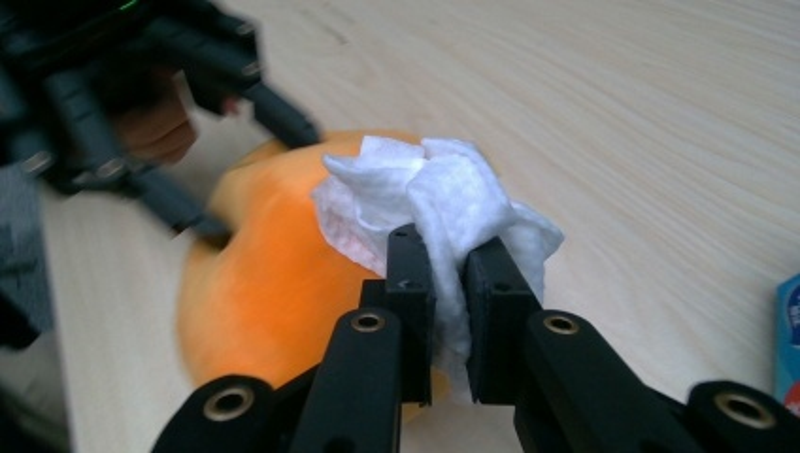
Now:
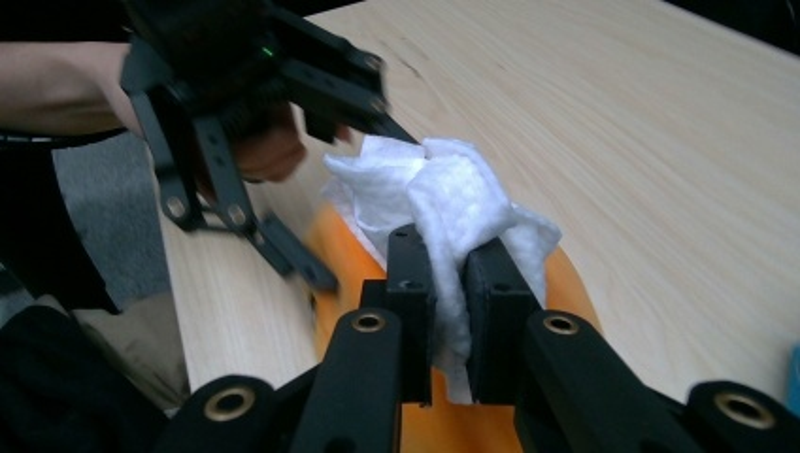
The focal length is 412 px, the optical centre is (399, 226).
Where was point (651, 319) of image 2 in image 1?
[617, 277]
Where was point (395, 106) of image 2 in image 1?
[318, 76]
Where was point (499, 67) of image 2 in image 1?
[432, 22]
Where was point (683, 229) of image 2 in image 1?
[645, 171]
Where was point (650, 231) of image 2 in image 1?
[608, 177]
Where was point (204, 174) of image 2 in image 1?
moved
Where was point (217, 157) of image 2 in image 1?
moved
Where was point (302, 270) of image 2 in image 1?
moved
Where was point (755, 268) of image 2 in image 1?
[727, 205]
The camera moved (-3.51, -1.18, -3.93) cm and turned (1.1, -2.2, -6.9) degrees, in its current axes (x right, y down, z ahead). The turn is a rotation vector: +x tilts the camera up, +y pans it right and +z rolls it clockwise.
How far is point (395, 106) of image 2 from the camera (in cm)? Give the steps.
Same point in image 1: (318, 76)
Lens distortion: small
Without the rotation = (318, 76) rotated by (-1.1, 2.2, 6.9) degrees = (353, 78)
Parallax in x = 353 − 395 = -42 px
Pixels from centre = 353 − 399 = -46 px
Depth = (focal length × move right − pixels from centre × move ahead) ÷ parallax = (412 × (-3.51) − (-46) × (-3.93)) ÷ (-42) = (-1446.12 − 180.78) ÷ (-42) = -1626.9 ÷ (-42) = 38.7 cm
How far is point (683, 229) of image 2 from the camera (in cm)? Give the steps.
Same point in image 1: (645, 171)
Lens distortion: small
Without the rotation = (645, 171) rotated by (-1.1, 2.2, 6.9) degrees = (671, 209)
Parallax in y = 209 − 229 = -20 px
Pixels from centre = 209 − 226 = -17 px
Depth = (focal length × move down − pixels from centre × move ahead) ÷ parallax = (412 × (-1.18) − (-17) × (-3.93)) ÷ (-20) = (-486.16 − 66.81) ÷ (-20) = -552.97 ÷ (-20) = 27.6 cm
